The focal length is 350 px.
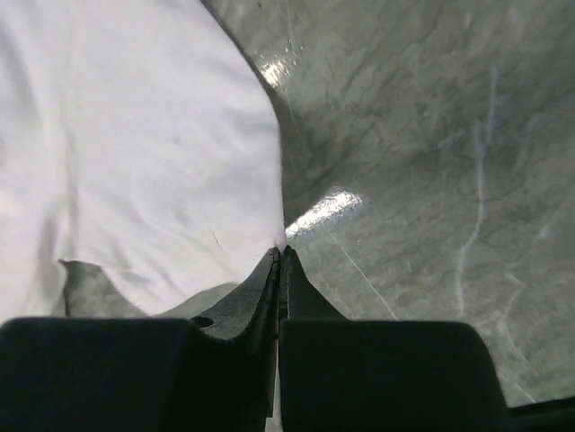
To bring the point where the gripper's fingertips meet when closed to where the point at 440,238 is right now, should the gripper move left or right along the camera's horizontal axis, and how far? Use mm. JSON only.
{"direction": "right", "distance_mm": 83}

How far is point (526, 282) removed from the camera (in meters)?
0.185

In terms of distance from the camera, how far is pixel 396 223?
19.0cm

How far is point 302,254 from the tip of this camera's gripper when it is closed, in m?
0.064

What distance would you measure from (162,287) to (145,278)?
0.013 m

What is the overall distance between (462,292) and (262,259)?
5.01 inches

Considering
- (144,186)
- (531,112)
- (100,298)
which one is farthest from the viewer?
(100,298)

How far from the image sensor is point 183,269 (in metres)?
0.237

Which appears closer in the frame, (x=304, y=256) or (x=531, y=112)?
(x=531, y=112)

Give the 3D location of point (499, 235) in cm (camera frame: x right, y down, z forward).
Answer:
(10.4, 1.1, 17.8)

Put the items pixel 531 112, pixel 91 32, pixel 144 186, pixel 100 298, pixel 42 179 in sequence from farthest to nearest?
pixel 100 298, pixel 42 179, pixel 144 186, pixel 91 32, pixel 531 112

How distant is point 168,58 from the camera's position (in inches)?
7.18

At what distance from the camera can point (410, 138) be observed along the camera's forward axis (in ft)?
0.557

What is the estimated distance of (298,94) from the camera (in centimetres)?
17.4

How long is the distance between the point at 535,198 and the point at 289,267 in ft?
0.422

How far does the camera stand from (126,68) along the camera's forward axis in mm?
190

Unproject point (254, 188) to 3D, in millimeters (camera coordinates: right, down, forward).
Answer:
(-22, -14, 198)

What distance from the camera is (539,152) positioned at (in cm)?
15.9

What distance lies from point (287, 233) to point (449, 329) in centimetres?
17.5

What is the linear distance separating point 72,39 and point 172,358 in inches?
8.75

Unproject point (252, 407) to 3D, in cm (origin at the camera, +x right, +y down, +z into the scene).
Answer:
(-0.8, 3.7, 6.8)

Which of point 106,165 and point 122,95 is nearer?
point 122,95

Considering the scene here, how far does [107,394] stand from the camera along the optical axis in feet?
0.098

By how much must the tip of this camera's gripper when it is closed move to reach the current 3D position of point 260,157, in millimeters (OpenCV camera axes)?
(-13, -49, 40)

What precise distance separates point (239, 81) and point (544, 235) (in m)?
0.170

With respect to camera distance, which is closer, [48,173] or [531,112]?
[531,112]

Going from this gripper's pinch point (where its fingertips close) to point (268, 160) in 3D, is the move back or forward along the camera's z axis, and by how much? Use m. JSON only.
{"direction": "forward", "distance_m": 0.039}
